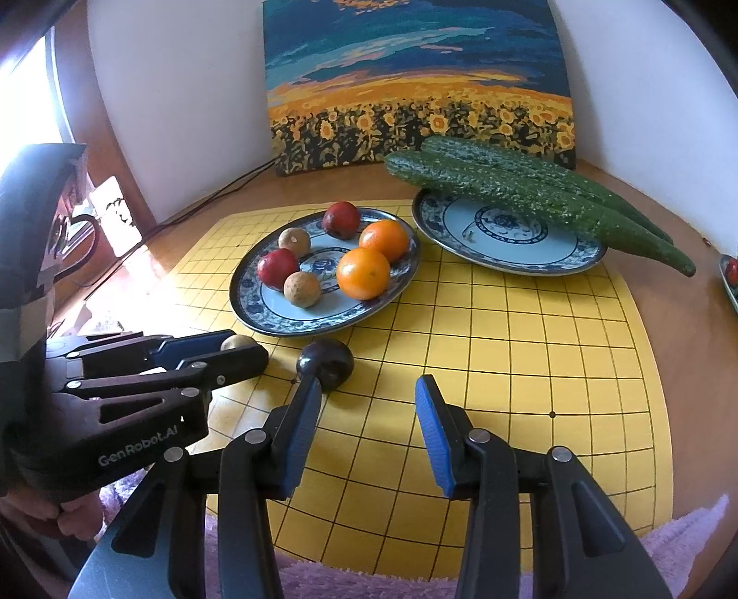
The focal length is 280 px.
- Can you tell if the yellow grid mat at (507, 332) is more than 40cm away from the camera? Return a boolean.
- false
- How far is the dark fruit at (325, 362) from where the picture was taken in cm?
- 13.3cm from the camera.
- From where this photo was taken, how far away is the surface at (556, 101) in cm?
- 26.2cm or so.
- What's the as-the-crow-flies distance from the yellow grid mat at (507, 332) to the surface at (556, 101) in cm?
- It comes to 39.2cm.
- Estimate how far from the lens the surface at (208, 177) is. In cm, please.
- The surface at (208, 177) sits about 45.9cm away.
